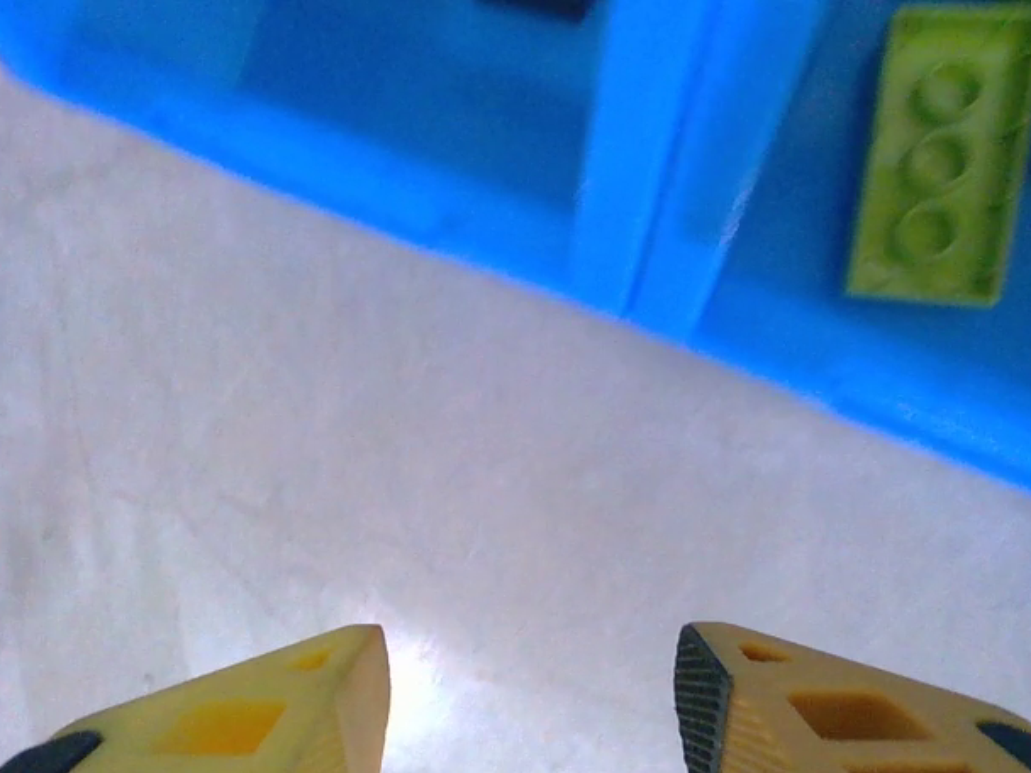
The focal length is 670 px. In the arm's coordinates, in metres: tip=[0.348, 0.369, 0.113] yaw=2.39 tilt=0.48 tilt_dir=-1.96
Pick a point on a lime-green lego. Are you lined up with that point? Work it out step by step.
Lime-green lego: at (950, 153)
Where the gripper would land: (594, 528)
Offset right in the picture ≈ 0.084 m
Offset up in the picture ≈ 0.091 m
Picture right, in the arm's axes = (cos(yaw), sin(yaw)) = (cos(2.39), sin(2.39)) = (-0.731, 0.683)
Picture up, in the arm's axes = (-sin(yaw), cos(yaw)) = (-0.683, -0.731)
Move = offset right × picture right + offset up × picture up = 0.084 × (-0.731, 0.683) + 0.091 × (-0.683, -0.731) = (-0.124, -0.009) m
Goal = tip + move = (0.348, 0.369) + (-0.124, -0.009) = (0.224, 0.360) m
Distance to move = √((-0.124)² + (-0.009)²) = 0.124 m
Lined up (within 0.02 m)? 0.124 ≥ 0.02, so no
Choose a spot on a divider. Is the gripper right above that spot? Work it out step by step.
Divider: at (675, 153)
Where the gripper would land: (594, 528)
Offset right in the picture ≈ 0.021 m
Offset up in the picture ≈ 0.070 m
Picture right, in the arm's axes = (cos(yaw), sin(yaw)) = (cos(2.39), sin(2.39)) = (-0.731, 0.683)
Picture up, in the arm's axes = (-sin(yaw), cos(yaw)) = (-0.683, -0.731)
Move = offset right × picture right + offset up × picture up = 0.021 × (-0.731, 0.683) + 0.070 × (-0.683, -0.731) = (-0.063, -0.037) m
Goal = tip + move = (0.348, 0.369) + (-0.063, -0.037) = (0.285, 0.332) m
Distance to move = √((-0.063)² + (-0.037)²) = 0.073 m
Lined up (within 0.02 m)? 0.073 ≥ 0.02, so no
